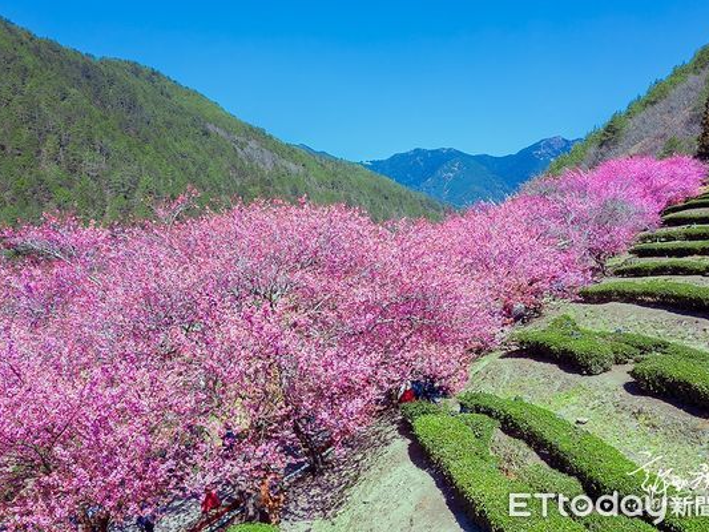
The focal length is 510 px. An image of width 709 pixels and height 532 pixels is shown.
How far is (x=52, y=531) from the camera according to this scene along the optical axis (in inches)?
316

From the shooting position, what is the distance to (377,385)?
13.2 meters

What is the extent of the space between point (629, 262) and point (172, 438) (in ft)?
69.0

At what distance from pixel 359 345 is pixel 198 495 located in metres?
4.74

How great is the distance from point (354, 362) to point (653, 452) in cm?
585

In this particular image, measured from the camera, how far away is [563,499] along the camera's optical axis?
7978mm

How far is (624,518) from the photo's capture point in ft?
24.1

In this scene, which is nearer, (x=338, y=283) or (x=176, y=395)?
(x=176, y=395)

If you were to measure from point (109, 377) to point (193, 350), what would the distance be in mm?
1627

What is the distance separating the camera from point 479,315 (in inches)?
605

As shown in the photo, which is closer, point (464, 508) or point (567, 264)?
point (464, 508)

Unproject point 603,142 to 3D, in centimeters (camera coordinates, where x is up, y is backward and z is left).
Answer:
(1838, -7690, -3715)

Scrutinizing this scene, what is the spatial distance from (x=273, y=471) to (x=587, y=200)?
76.1ft

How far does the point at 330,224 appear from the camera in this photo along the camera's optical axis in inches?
656

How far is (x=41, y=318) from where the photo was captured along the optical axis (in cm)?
1867

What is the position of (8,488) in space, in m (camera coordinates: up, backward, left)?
(-3.72, -8.54, 5.77)

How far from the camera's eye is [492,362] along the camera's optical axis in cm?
1533

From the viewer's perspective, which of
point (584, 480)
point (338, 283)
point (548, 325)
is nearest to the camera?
point (584, 480)

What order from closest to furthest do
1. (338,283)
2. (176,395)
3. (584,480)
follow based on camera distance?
(584,480) → (176,395) → (338,283)

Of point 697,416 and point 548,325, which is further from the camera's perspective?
point 548,325

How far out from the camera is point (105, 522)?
8.93 meters

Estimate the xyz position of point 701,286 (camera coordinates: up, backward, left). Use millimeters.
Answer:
(-664, -16546, -11149)

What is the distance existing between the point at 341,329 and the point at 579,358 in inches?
233
